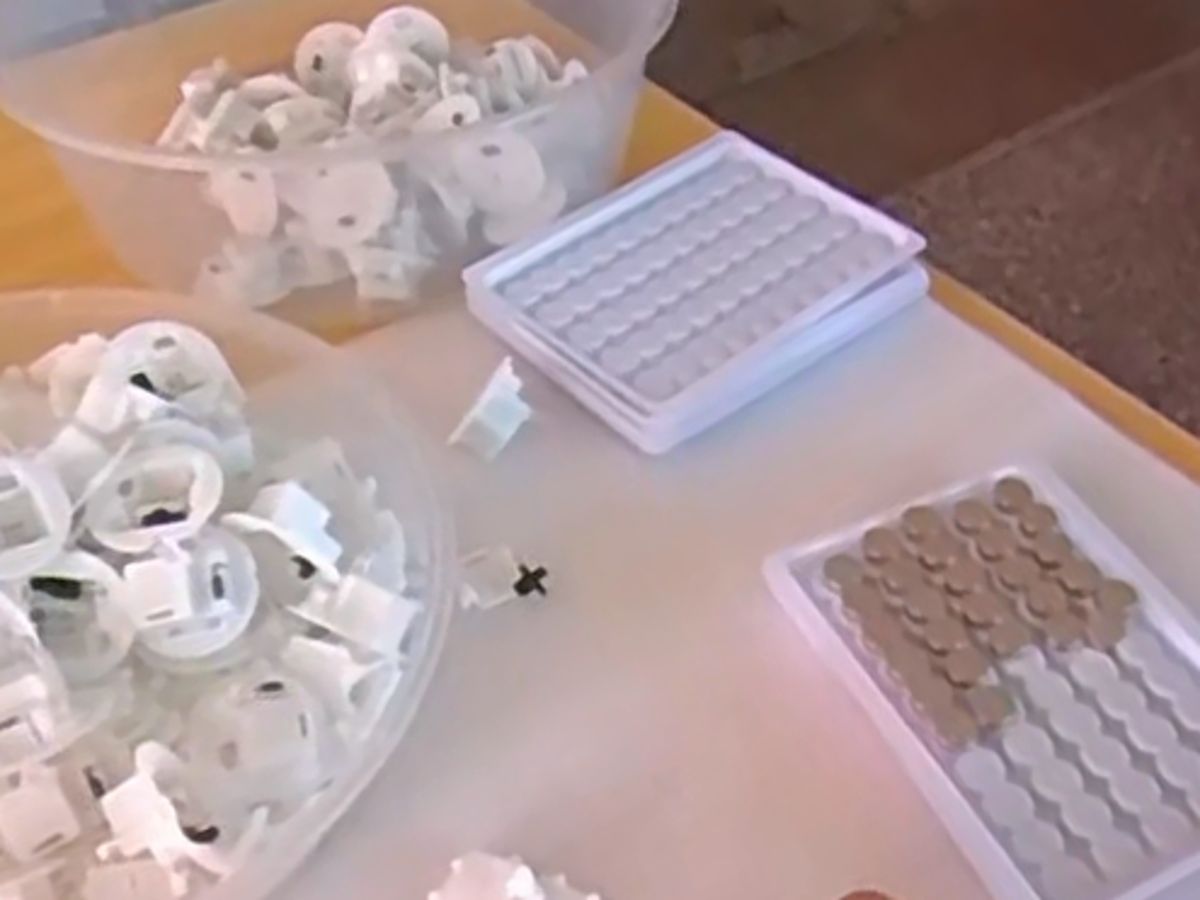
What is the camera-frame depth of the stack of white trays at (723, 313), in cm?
50.6
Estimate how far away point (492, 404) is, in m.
0.45
